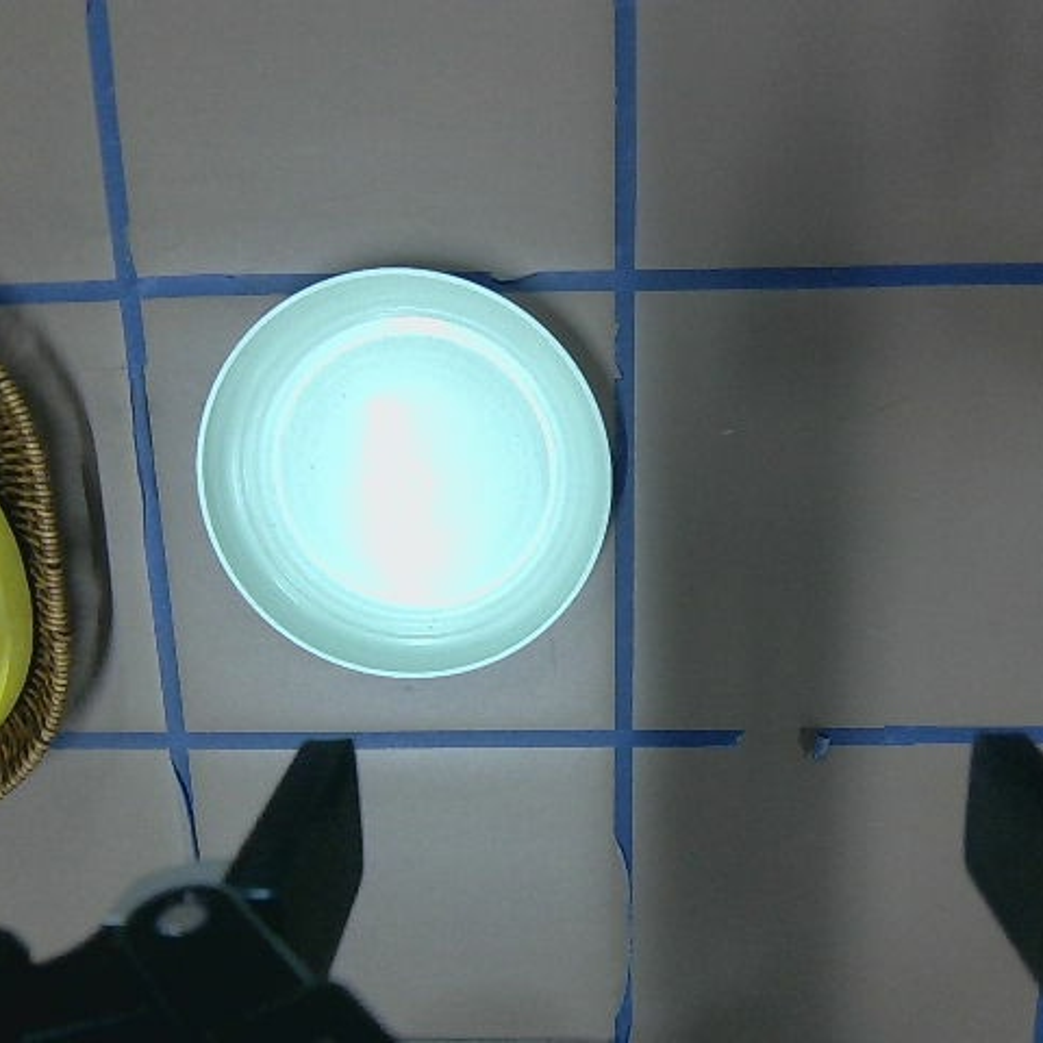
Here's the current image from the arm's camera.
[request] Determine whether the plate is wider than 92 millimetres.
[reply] Yep.
